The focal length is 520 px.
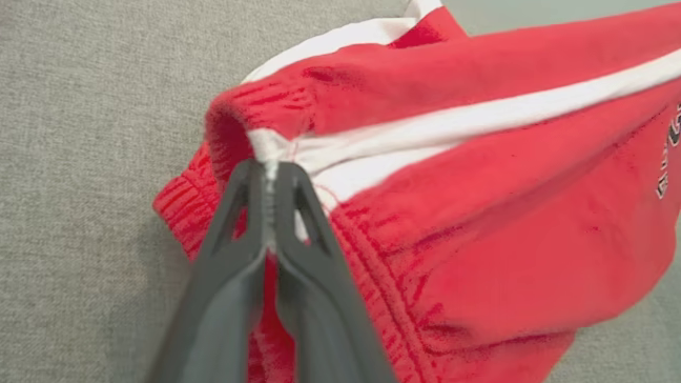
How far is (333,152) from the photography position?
4.60 inches

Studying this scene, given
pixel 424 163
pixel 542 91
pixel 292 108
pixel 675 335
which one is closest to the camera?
pixel 292 108

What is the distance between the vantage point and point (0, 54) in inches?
6.64

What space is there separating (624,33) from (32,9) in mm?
226

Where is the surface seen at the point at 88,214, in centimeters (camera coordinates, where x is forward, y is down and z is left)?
(15.8, 0.8, 8.2)

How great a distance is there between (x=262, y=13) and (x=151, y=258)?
0.546ft

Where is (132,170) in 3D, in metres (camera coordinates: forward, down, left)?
(0.175, -0.007, 0.074)

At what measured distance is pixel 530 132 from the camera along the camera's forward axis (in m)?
0.16

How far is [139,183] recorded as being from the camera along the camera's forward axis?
6.84 inches

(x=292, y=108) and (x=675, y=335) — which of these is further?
(x=675, y=335)

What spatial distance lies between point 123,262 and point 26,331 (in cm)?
3.5

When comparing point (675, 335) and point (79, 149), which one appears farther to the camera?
point (675, 335)

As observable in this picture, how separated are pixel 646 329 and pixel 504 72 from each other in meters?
0.21

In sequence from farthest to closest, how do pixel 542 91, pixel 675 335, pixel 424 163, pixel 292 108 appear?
pixel 675 335, pixel 542 91, pixel 424 163, pixel 292 108

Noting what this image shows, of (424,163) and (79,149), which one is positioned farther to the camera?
(79,149)

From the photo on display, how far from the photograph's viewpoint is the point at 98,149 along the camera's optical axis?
0.17 m

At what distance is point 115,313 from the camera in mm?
149

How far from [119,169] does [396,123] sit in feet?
0.33

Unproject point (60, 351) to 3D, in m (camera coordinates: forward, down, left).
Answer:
(0.135, 0.046, 0.078)

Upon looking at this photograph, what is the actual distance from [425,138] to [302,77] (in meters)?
0.04

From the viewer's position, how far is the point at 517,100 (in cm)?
15.7

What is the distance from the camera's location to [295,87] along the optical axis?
0.363 ft

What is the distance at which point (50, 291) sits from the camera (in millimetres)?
141
